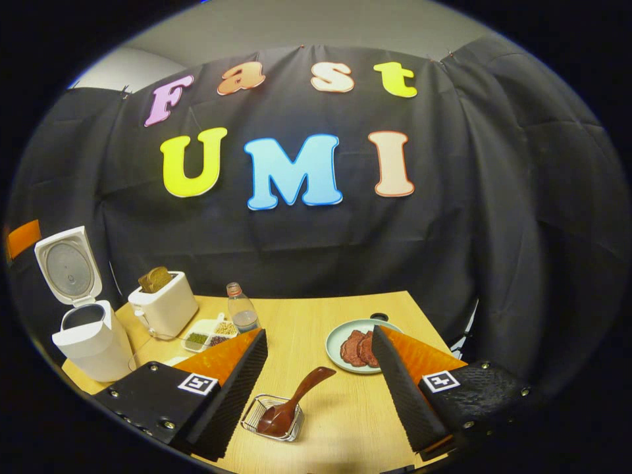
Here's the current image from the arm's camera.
depth of pixel (261, 265)
Report lengths in meters. 0.775 m
From the viewpoint of this shot, is pixel (209, 257) under 1.1 m away? yes
Which of the two, pixel (310, 326) or pixel (145, 244), is further from the camera? pixel (145, 244)
Quick one: depth of pixel (438, 111) (meters)? 0.650 m
How far does the camera sit from pixel (414, 129) (meters)? 0.683 m
What's the range from the camera to pixel (250, 260) (meters)? 0.771 m
Not the pixel distance, the real one: how far is pixel (209, 257) from pixel (310, 326) (meters)? 0.512 m
